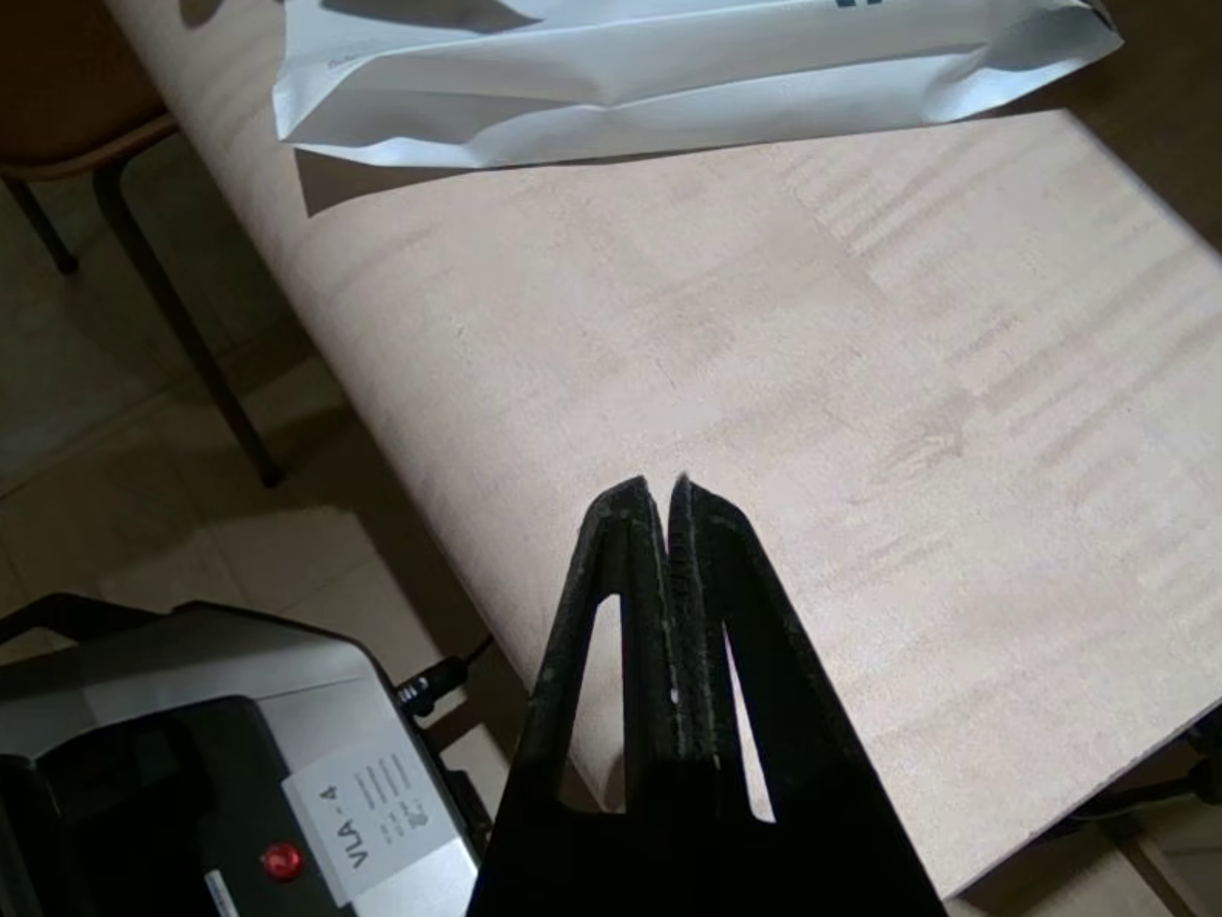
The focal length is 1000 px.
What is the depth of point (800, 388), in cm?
25.7
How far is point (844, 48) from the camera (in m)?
0.269
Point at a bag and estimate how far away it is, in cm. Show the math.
Pixel: (667, 64)
Edges: (276, 77), (1062, 77)
Size in pixels = 1062 - 276 = 786 px
Real size: about 21.8 cm
Depth = focal length * real size / size in pixels = 1000 * 21.8 / 786 = 27.7 cm
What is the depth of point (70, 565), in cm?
111.9
